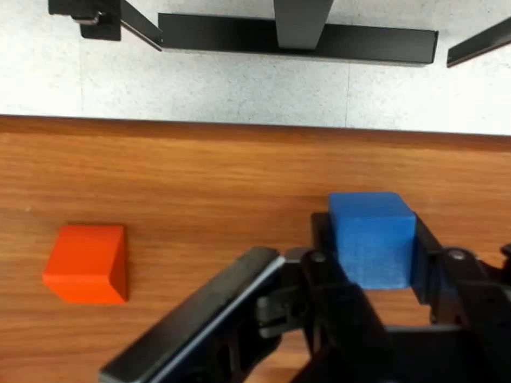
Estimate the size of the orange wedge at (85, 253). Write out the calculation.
Actual span: about 3.8 cm
Endpoints: (85, 224), (85, 303)
Span in the image = 303 - 224 = 79 px
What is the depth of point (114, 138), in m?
0.18
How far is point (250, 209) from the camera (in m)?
0.19
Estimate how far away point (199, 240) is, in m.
0.19
